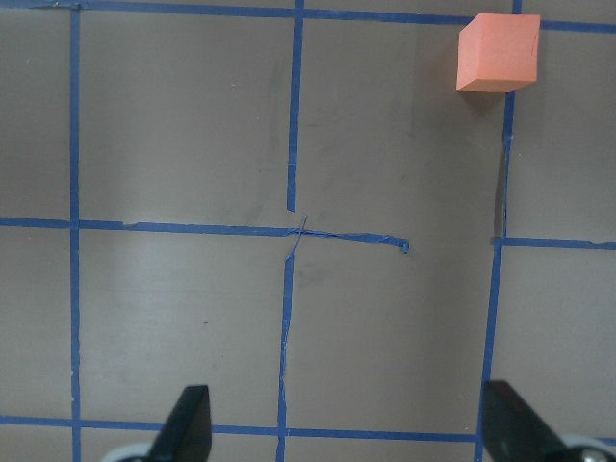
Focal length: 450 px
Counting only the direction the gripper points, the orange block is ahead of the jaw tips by 29.4 cm.
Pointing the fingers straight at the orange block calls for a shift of 16.6 cm to the right and 20.7 cm up.
